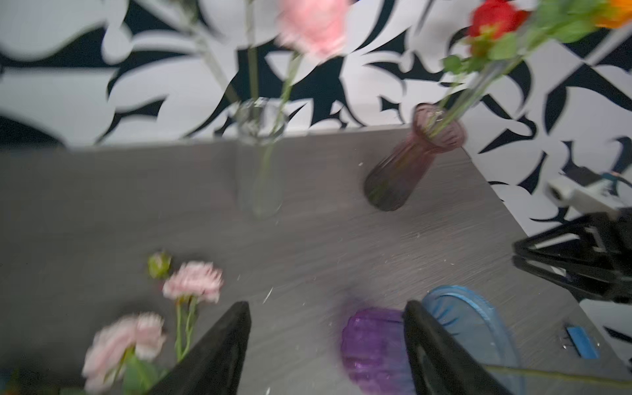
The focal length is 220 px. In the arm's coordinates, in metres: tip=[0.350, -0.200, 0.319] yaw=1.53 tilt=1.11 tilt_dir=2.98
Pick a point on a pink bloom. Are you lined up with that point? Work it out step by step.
Pink bloom: pixel (196, 280)
Spot straight below the gripper: (276, 348)
Offset right in the picture ≈ -0.122 m
Offset up in the picture ≈ 0.072 m
Picture right, in the arm's axes = (cos(yaw), sin(yaw)) = (cos(1.53), sin(1.53)) = (0.041, 0.999)
Picture up, in the arm's axes = (-sin(yaw), cos(yaw)) = (-0.999, 0.041)
Move = offset right * picture right + offset up * picture up = -0.122 * (0.041, 0.999) + 0.072 * (-0.999, 0.041) = (-0.077, -0.119) m
New position = tip + move = (0.350, -0.200) + (-0.077, -0.119) = (0.273, -0.319) m
Length of the move = sqrt((-0.077)^2 + (-0.119)^2) = 0.142 m
Lined up (within 0.02 m)? 0.142 >= 0.02, so no
